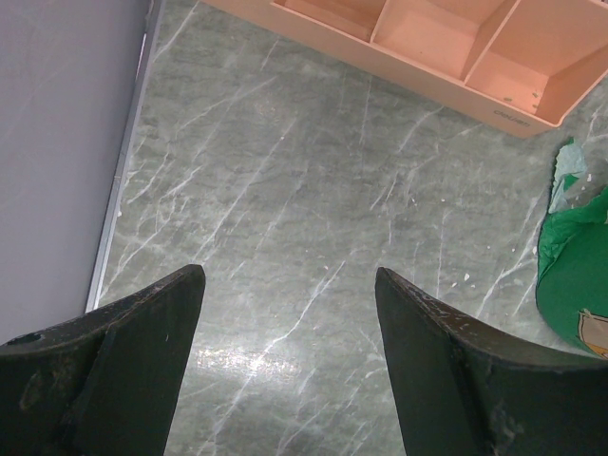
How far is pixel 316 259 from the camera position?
0.33 m

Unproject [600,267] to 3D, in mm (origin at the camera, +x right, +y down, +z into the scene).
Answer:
(223, 28, 275)

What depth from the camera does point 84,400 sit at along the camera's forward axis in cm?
7.4

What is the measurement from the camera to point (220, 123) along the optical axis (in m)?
0.32

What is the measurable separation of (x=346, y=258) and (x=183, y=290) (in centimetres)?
20.9

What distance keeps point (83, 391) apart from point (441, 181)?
12.40 inches

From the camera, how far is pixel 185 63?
1.048 ft

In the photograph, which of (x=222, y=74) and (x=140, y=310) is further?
(x=222, y=74)

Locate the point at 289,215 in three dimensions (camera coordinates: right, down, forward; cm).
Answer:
(-1.2, -1.3, 32.5)

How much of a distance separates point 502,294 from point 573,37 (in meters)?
0.21

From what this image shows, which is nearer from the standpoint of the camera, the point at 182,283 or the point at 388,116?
the point at 182,283

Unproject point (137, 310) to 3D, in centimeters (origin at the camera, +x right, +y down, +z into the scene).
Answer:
(-4.5, 2.2, 10.0)

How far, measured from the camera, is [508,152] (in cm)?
33.2

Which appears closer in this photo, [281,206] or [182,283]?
[182,283]

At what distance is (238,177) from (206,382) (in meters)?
0.18

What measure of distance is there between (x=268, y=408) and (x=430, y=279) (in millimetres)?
184

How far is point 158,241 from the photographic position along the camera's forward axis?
0.32 meters

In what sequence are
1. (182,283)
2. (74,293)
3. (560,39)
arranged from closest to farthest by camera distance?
1. (182,283)
2. (560,39)
3. (74,293)

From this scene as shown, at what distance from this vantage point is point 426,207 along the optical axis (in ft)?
1.08

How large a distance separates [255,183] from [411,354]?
24.1 cm

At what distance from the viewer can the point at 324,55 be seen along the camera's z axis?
1.063ft

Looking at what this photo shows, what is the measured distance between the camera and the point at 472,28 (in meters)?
0.30

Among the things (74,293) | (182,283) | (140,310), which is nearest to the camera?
(140,310)
